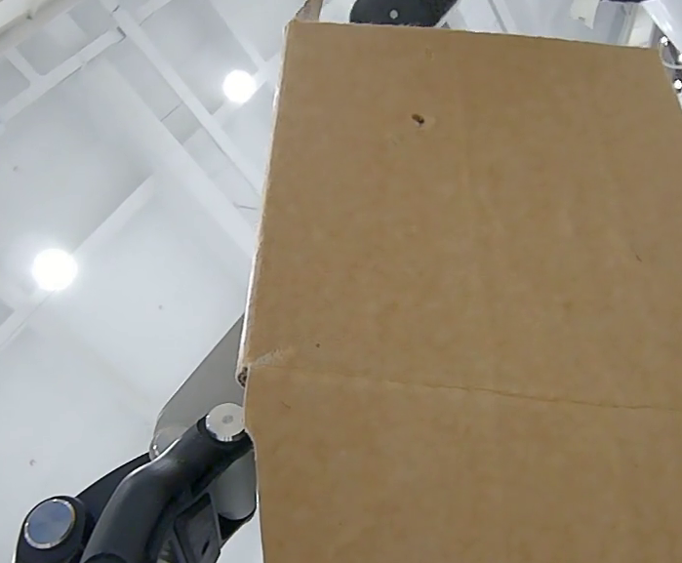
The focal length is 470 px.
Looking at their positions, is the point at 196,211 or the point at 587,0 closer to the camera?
the point at 587,0

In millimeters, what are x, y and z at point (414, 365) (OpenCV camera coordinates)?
(8, 12, 63)

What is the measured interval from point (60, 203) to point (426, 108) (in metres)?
4.712

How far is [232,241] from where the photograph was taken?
468.9 centimetres

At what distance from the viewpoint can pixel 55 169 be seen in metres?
3.927

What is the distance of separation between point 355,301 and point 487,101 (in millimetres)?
46

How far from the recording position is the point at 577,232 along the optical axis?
7.5 centimetres

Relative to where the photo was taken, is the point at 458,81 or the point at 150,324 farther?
the point at 150,324

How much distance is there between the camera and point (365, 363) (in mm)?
63

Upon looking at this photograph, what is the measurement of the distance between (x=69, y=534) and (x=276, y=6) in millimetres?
5800

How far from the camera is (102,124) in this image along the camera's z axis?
410.7 cm

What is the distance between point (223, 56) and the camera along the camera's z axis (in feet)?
15.355

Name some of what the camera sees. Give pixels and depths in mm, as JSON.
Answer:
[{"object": "carton panel", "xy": [510, 372], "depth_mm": 64}]

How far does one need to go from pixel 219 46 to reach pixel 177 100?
768 mm

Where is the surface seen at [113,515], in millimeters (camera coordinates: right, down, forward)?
(-35, 36, 66)

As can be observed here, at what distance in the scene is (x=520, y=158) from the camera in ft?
0.264

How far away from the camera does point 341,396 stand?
0.198 feet

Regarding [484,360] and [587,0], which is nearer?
[484,360]
